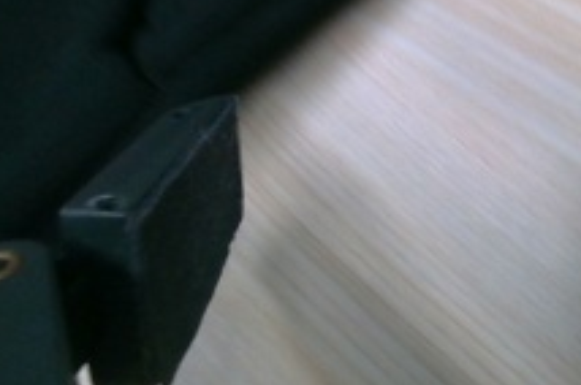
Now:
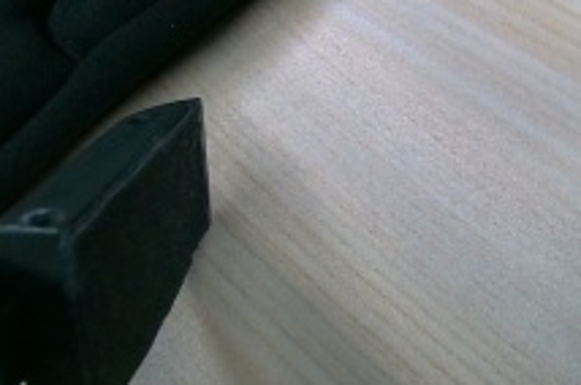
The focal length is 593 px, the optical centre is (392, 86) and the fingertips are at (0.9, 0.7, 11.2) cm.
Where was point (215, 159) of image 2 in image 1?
[284, 181]
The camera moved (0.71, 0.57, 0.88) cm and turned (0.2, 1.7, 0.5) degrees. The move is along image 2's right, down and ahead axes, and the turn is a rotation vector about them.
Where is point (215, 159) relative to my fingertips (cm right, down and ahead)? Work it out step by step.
Same point in image 1: (284, 181)
Lens distortion: small
Corrected for the turn = (284, 181) rotated by (-0.2, -1.7, -0.5) degrees = (267, 185)
Parallax in x = 267 - 215 = 52 px
Pixels from centre = 267 - 392 = -125 px
Depth = (focal length · move right - pixels from centre · move ahead) / parallax = (593 · 0.71 - (-125) · 0.88) / 52 = (421.03 - (-110)) / 52 = 531.03 / 52 = 10.2 cm
Right of the camera = (x - centre x) · depth / focal length = (215 - 392) · 10.2 / 593 = -3.0 cm
Down from the camera = (y - centre y) · depth / focal length = (159 - 86) · 10.2 / 593 = 1.3 cm
From the fingertips = (right, down, depth) - fingertips = (-3.0, 1.3, 10.2) - (0.9, 0.7, 11.2) = (-3.9, 0.6, -1.0) cm
Between the fingers? maybe
